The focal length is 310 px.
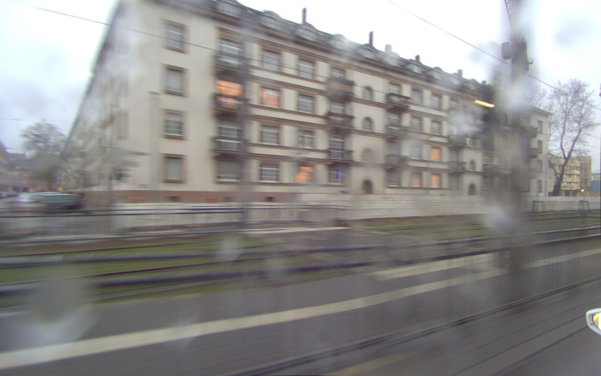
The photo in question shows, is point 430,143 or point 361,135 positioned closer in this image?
point 361,135

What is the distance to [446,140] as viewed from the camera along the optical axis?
39.2m

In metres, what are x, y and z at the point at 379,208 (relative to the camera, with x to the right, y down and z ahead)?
(4.58, 1.05, 18.42)

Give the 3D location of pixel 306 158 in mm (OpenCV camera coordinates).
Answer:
(175, -1373, 13938)

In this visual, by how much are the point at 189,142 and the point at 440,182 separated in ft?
99.2

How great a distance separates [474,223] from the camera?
1615 cm

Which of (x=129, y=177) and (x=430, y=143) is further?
(x=430, y=143)

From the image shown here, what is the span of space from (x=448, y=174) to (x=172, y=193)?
1304 inches

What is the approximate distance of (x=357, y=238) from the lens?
1747 centimetres

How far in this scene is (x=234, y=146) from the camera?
25879 mm

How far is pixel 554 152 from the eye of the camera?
187 ft

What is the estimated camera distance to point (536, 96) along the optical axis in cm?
412

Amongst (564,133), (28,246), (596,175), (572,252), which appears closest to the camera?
(572,252)

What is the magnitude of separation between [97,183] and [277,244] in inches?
1300

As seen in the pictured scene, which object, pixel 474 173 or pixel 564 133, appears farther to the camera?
pixel 564 133

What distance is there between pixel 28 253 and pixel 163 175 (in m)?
15.9

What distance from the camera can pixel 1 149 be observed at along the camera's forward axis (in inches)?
806

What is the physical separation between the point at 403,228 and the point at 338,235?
13.6 ft

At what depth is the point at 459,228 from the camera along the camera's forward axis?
44.9ft

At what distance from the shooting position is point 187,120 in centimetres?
2346

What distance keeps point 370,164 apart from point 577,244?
28253mm

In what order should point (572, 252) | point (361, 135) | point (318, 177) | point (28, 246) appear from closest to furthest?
1. point (572, 252)
2. point (28, 246)
3. point (318, 177)
4. point (361, 135)

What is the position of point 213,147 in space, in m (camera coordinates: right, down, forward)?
(-6.89, -3.14, 23.65)
